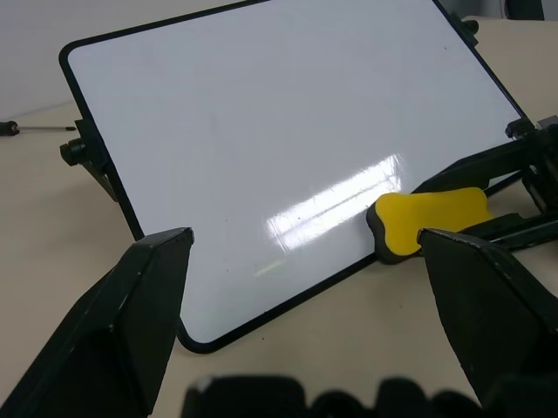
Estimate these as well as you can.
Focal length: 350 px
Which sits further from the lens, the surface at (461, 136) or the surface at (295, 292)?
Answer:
surface at (461, 136)
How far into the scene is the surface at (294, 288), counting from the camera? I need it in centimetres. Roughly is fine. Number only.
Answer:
19
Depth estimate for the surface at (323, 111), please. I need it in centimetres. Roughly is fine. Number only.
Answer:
23
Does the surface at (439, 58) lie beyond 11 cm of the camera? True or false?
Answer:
True
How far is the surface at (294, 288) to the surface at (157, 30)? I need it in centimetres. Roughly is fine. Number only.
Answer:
19
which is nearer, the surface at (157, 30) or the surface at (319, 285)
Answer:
surface at (319, 285)
